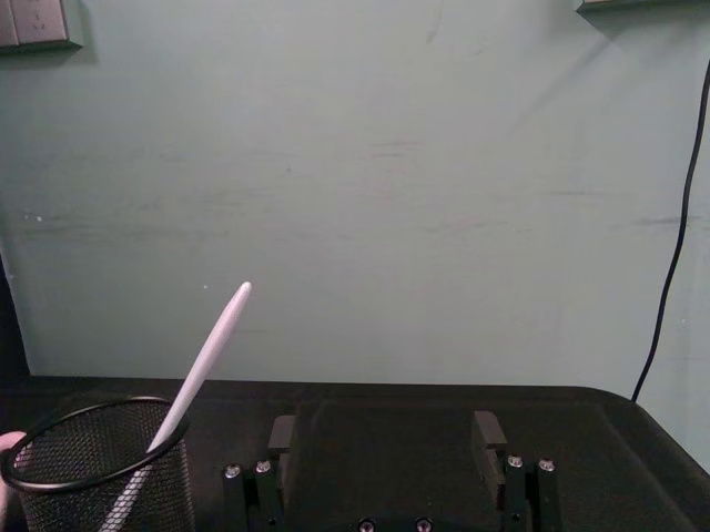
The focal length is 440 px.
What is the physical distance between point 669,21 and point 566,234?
1.151ft

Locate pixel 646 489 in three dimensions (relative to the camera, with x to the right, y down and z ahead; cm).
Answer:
(23.6, 18.0, 35.0)

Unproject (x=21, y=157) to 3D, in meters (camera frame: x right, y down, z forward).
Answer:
(-0.636, -0.209, 0.828)

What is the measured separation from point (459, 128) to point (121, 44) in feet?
1.991

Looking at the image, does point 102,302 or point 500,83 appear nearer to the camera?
point 500,83

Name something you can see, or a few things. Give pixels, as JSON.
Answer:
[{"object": "cup", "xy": [93, 470]}]

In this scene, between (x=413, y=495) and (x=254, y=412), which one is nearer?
(x=413, y=495)

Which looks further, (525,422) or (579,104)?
(579,104)

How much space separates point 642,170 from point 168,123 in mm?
817

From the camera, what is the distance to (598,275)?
2.482ft

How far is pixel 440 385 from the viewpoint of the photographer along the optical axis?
48.8cm

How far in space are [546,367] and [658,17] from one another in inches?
23.46

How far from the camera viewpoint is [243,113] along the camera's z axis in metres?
0.763

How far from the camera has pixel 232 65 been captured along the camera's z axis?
747mm

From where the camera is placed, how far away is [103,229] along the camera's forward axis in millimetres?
838

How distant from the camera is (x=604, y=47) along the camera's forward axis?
679 millimetres

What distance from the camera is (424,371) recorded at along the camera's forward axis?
0.830 meters

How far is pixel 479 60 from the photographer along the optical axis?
70.3cm
